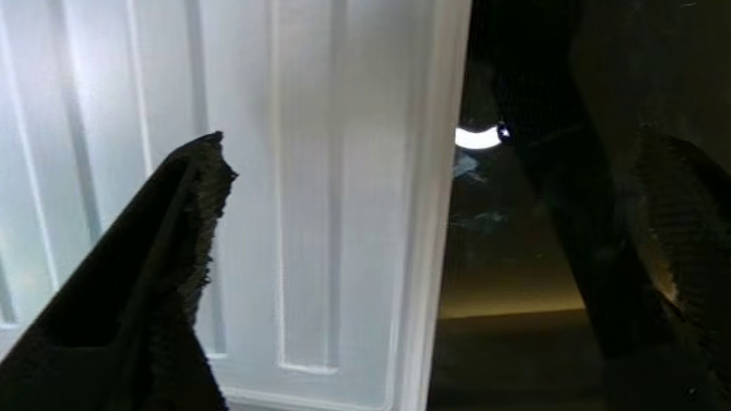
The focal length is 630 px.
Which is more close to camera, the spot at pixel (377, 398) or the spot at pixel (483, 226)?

spot at pixel (377, 398)

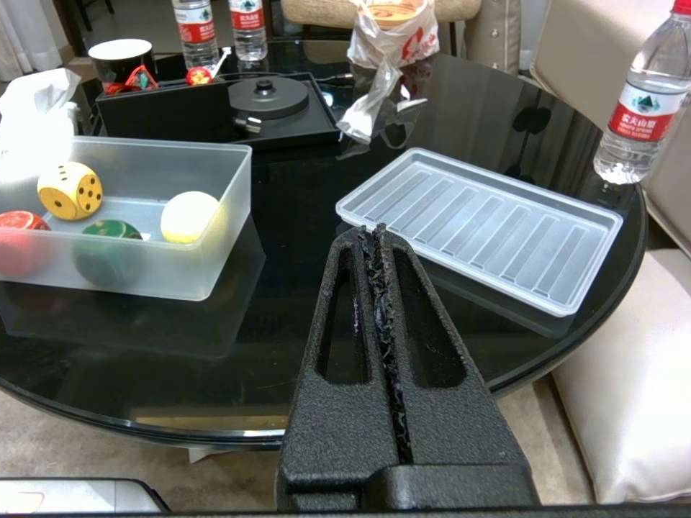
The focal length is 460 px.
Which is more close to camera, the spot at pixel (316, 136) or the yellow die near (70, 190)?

yellow die near (70, 190)

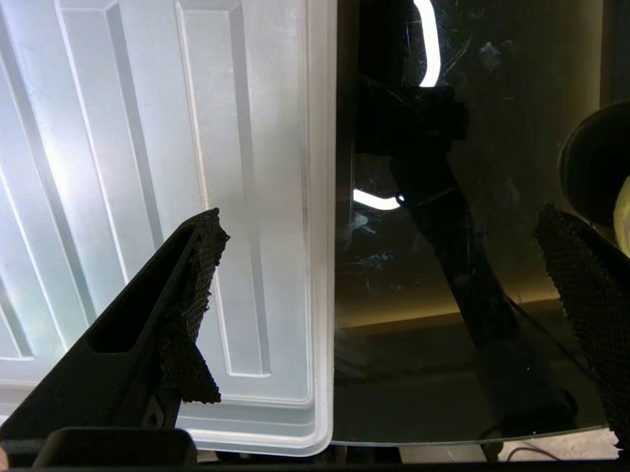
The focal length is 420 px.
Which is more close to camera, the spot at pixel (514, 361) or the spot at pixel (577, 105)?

spot at pixel (577, 105)

